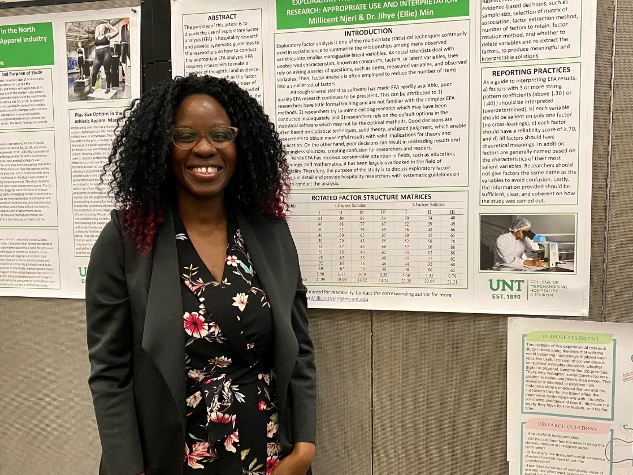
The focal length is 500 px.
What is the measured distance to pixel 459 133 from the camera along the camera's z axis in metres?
1.32

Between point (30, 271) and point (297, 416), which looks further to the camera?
point (30, 271)

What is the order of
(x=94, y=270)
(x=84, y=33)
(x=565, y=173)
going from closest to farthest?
(x=94, y=270), (x=565, y=173), (x=84, y=33)

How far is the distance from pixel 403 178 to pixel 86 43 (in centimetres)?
103

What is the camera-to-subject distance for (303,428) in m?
1.15

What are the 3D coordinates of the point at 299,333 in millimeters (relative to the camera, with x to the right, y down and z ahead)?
(-40, 228, 1184)

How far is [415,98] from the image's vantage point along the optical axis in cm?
133

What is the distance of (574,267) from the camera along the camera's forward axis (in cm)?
127

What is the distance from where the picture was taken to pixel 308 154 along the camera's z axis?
1.40 m

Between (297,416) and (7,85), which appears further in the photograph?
(7,85)

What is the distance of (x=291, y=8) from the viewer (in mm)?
1379

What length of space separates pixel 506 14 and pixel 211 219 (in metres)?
0.90

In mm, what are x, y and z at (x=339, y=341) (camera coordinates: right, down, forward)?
(68, 300, 1437)

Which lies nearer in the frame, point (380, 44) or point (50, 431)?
point (380, 44)

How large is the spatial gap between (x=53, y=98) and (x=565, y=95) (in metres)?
1.46

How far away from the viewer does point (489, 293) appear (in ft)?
4.35

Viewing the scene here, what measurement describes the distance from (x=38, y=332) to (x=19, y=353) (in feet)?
0.34

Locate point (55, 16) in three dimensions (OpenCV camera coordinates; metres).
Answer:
(-0.79, -0.67, 1.53)

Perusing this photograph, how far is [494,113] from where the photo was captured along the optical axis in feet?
4.24

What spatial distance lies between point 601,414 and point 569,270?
391 millimetres

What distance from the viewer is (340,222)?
1398mm

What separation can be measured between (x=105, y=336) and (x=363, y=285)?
68cm

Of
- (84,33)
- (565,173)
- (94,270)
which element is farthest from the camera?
(84,33)
